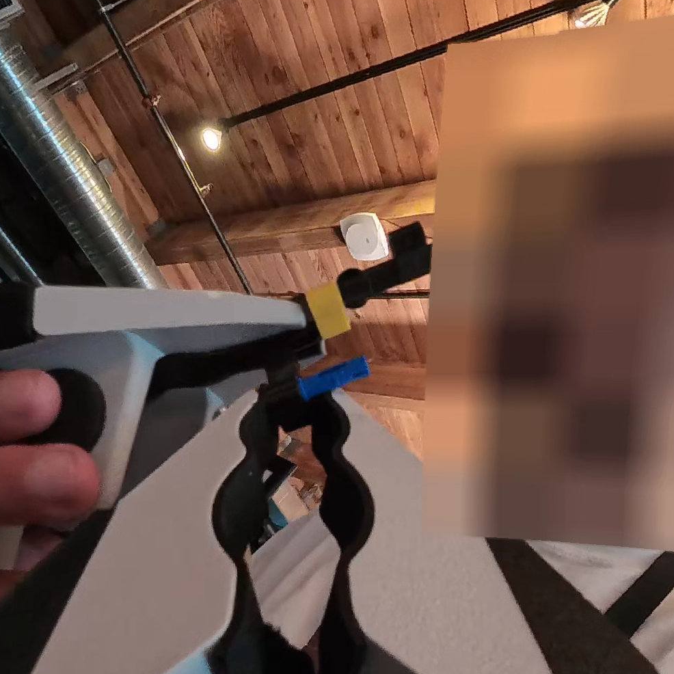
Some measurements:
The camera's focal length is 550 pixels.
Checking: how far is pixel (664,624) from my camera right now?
25 cm
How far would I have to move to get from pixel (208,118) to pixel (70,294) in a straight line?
396 cm
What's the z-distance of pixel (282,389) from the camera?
13 cm
